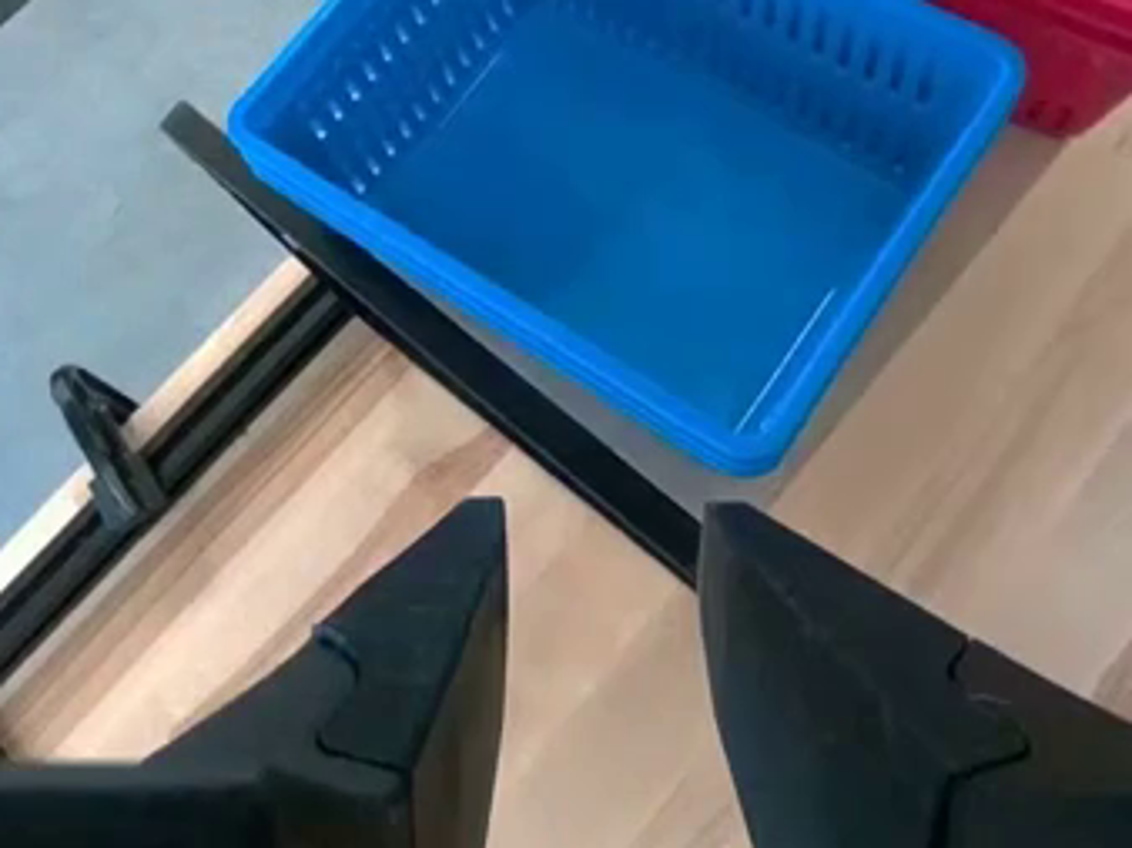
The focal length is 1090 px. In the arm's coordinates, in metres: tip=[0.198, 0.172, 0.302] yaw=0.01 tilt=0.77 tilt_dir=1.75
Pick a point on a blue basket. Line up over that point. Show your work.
Blue basket: pixel (638, 135)
Where the gripper would land: (693, 757)
Gap right in the picture ≈ -0.007 m
Gap up in the picture ≈ 0.245 m
Picture right, in the arm's axes = (cos(yaw), sin(yaw)) = (cos(0.01), sin(0.01)) = (1.000, 0.010)
Picture up, in the arm's axes = (-sin(yaw), cos(yaw)) = (-0.010, 1.000)
Move = gap right × picture right + gap up × picture up = -0.007 × (1.000, 0.010) + 0.245 × (-0.010, 1.000) = (-0.009, 0.245) m
Goal = tip + move = (0.198, 0.172) + (-0.009, 0.245) = (0.189, 0.417) m
Distance to move = √((-0.009)² + 0.245²) = 0.245 m
Lined up already (within 0.02 m)? 0.245 ≥ 0.02, so no
